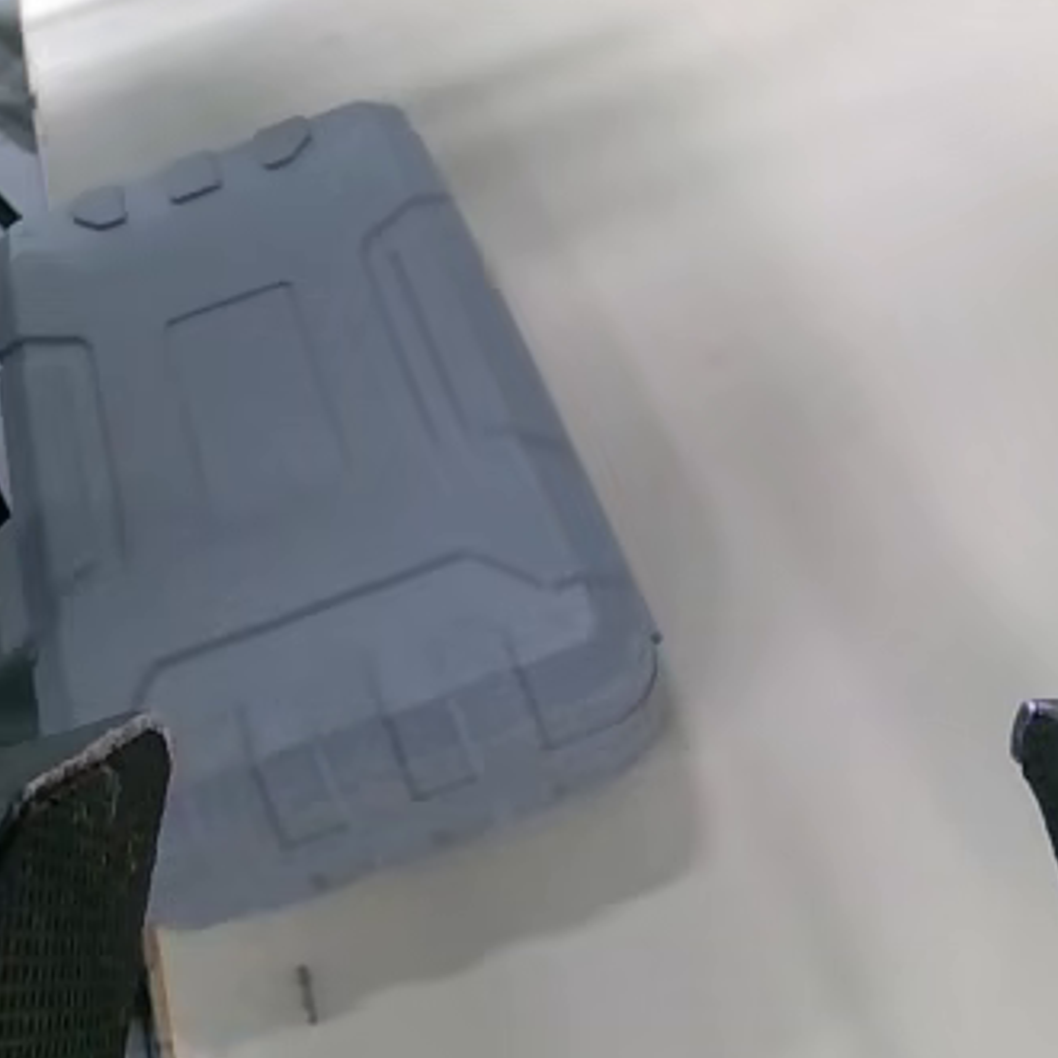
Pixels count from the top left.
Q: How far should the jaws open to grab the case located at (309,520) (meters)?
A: 0.112
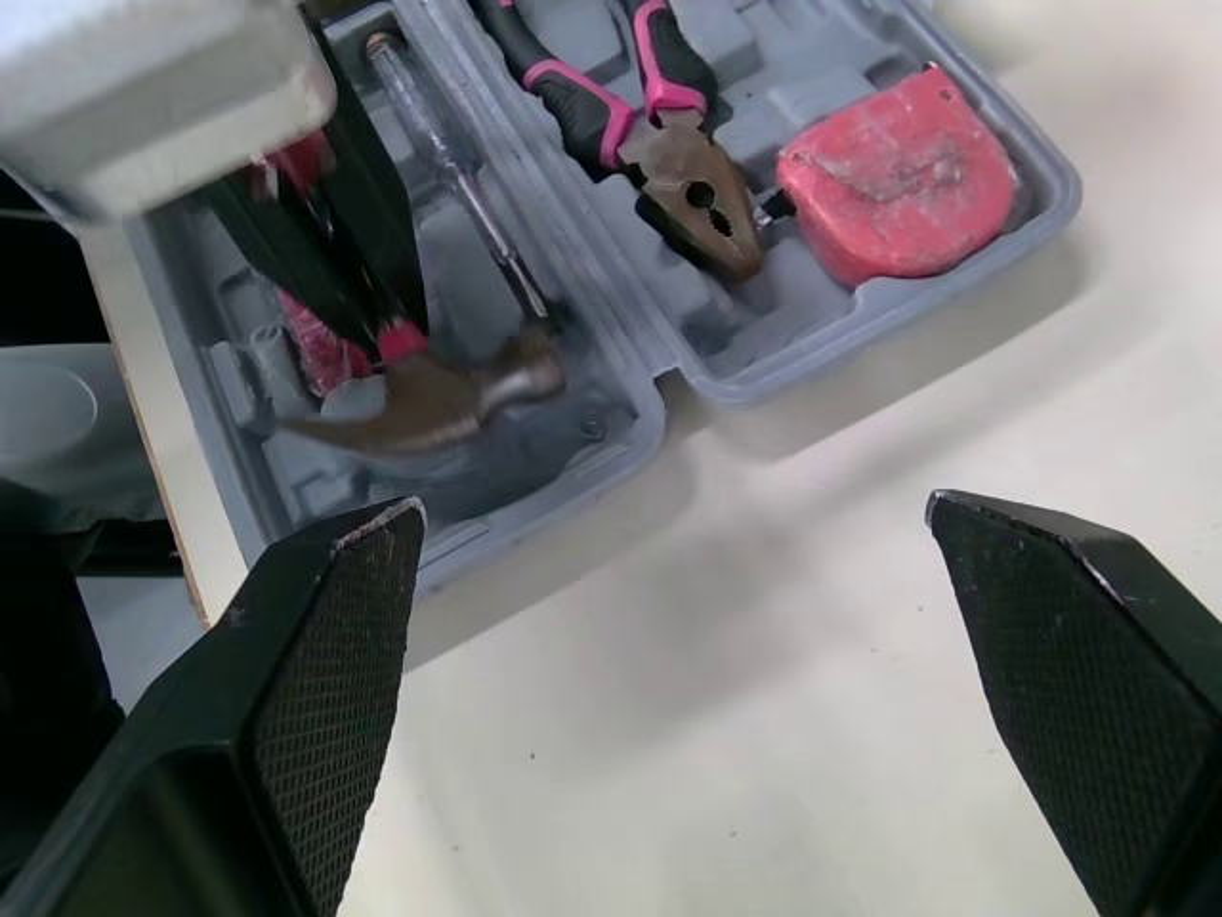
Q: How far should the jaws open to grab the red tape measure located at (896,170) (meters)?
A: 0.058
